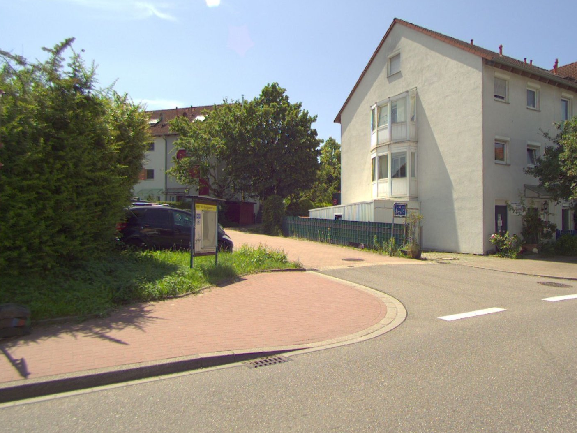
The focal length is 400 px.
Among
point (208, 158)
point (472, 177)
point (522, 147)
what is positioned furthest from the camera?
point (208, 158)

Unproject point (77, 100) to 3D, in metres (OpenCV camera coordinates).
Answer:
(-3.64, -1.91, 7.12)

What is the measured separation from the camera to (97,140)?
7.93 meters

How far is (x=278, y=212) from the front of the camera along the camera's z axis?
88.4ft

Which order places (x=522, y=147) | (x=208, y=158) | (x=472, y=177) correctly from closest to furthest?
1. (x=472, y=177)
2. (x=522, y=147)
3. (x=208, y=158)

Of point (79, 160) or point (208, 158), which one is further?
point (208, 158)

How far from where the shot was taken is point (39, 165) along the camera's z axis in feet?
21.6

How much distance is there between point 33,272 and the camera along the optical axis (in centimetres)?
660

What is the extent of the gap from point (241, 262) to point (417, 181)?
42.4ft

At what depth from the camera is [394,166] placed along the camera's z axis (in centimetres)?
2346

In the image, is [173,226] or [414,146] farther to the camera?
[414,146]

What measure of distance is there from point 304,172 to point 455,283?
21.9 meters

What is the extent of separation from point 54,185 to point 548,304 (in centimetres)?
901

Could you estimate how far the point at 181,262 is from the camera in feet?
32.1

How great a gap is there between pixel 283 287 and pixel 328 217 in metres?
13.2

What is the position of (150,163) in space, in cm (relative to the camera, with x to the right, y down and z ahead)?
(-1343, -498, 4003)

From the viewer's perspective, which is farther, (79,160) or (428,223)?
(428,223)

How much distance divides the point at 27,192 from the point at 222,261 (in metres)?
4.49

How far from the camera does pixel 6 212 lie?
6023 millimetres

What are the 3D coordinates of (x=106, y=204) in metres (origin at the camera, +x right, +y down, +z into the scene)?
(-3.71, -0.23, 8.37)

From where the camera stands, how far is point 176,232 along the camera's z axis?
12687 mm

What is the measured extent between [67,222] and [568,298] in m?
9.51

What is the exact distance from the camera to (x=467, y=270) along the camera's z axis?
37.8 ft
